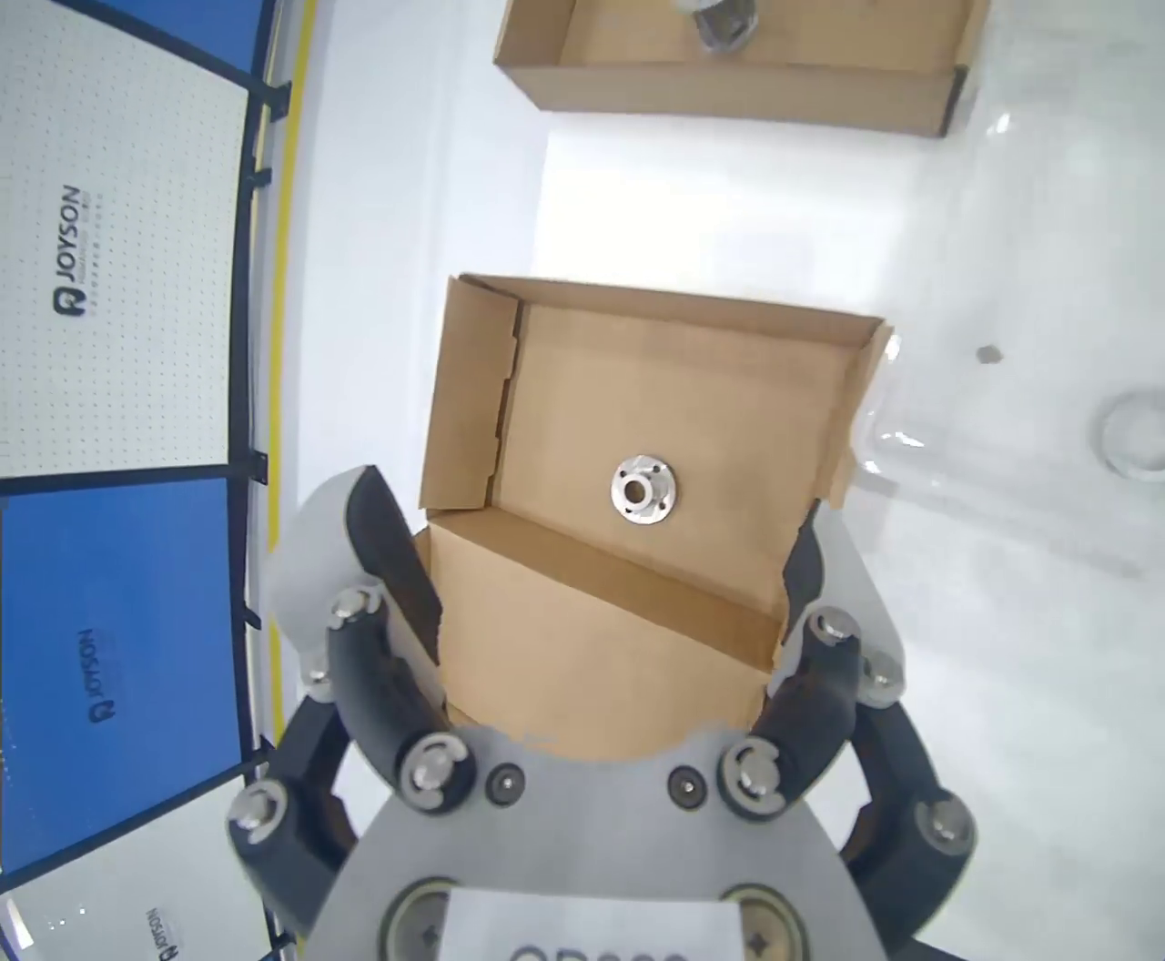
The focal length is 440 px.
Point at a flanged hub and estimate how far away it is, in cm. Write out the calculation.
Location: (643, 491)
Edge pixels: (640, 524), (647, 456)
Apparent size = √((647 − 640)² + (524 − 456)²) = 68 px
True size ≈ 5.3 cm
Distance = focal length × true size ÷ apparent size = 440 × 5.3 ÷ 68 = 34.3 cm
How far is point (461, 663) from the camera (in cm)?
39.3
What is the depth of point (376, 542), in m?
0.099
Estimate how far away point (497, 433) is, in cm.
39.9
